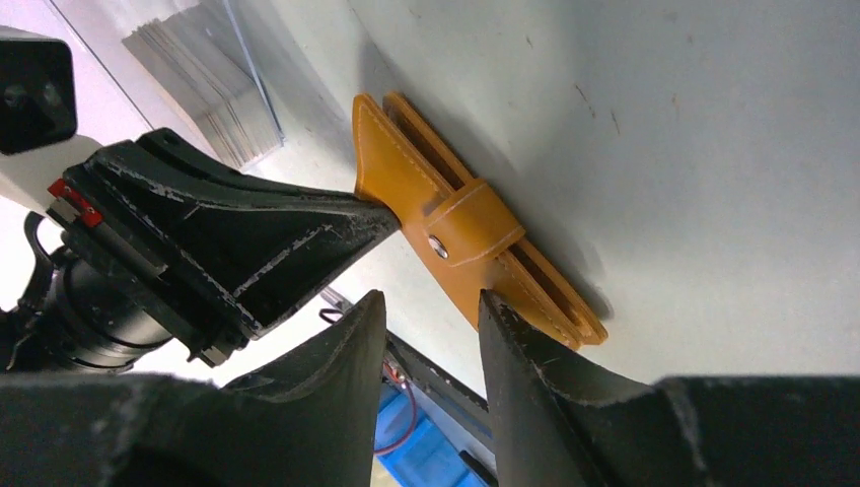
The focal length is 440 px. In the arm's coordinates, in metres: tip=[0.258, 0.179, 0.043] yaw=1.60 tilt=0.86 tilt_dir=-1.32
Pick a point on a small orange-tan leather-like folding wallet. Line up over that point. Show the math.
Small orange-tan leather-like folding wallet: pixel (463, 232)
Spot straight below the gripper: (466, 267)
Error right in the image ≈ -0.002 m
Error up in the image ≈ 0.023 m
Image right, in the arm's axes = (cos(yaw), sin(yaw)) = (cos(1.60), sin(1.60)) = (-0.029, 1.000)
Image up, in the arm's axes = (-sin(yaw), cos(yaw)) = (-1.000, -0.029)
Move = error right · image right + error up · image up = -0.002 · (-0.029, 1.000) + 0.023 · (-1.000, -0.029) = (-0.023, -0.003) m
Target = tip + move = (0.258, 0.179) + (-0.023, -0.003) = (0.235, 0.176) m
Length of the move = √((-0.023)² + (-0.003)²) = 0.023 m
Lined up to begin with (within 0.02 m)? 0.023 ≥ 0.02, so no
